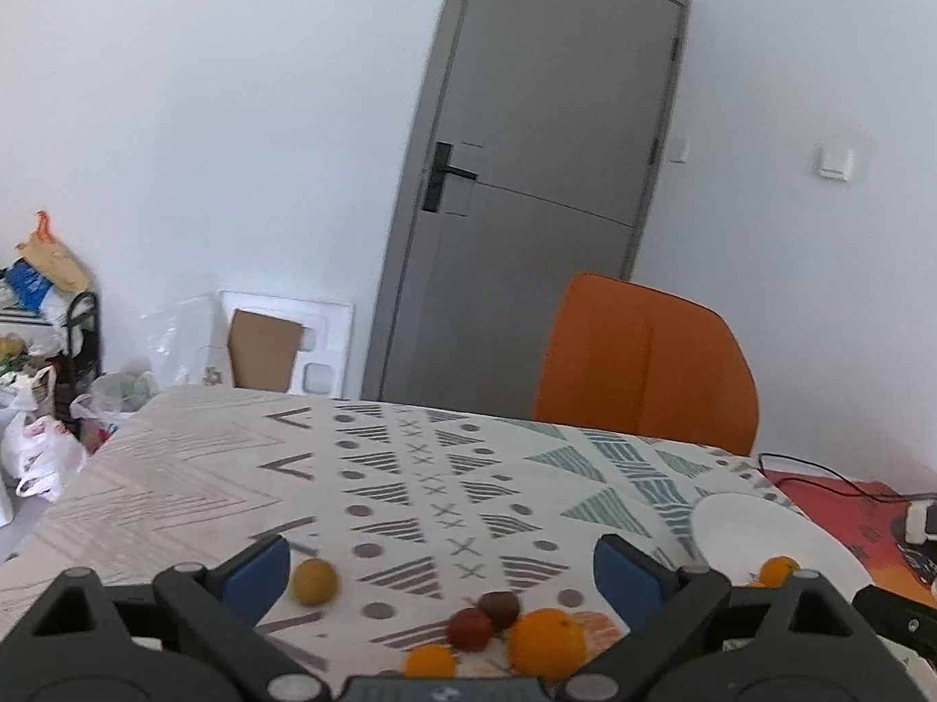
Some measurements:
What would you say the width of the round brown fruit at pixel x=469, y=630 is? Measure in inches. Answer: 0.9 inches
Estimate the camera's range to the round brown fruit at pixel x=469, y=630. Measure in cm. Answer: 25.0 centimetres
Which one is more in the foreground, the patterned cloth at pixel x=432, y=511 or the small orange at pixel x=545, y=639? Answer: The small orange
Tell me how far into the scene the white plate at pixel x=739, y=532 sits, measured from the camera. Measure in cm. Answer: 38.4 centimetres
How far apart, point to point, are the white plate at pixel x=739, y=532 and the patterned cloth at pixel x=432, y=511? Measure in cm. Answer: 26.7 centimetres
